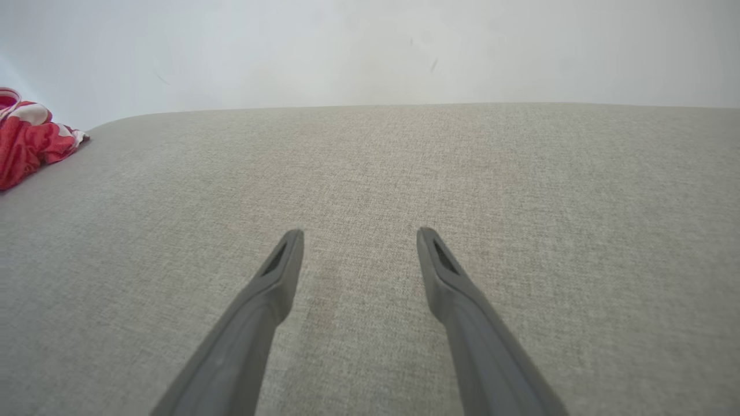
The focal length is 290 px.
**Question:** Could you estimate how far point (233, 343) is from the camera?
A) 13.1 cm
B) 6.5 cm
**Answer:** B

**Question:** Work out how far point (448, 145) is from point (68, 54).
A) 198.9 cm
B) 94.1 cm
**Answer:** B

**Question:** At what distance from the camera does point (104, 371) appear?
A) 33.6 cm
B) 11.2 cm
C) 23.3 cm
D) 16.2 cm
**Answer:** B

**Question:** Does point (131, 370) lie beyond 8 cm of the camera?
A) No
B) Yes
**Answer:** B

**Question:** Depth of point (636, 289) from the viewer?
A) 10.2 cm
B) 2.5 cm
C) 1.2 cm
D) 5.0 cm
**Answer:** A

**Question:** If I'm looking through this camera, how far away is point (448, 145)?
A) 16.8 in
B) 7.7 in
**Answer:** B

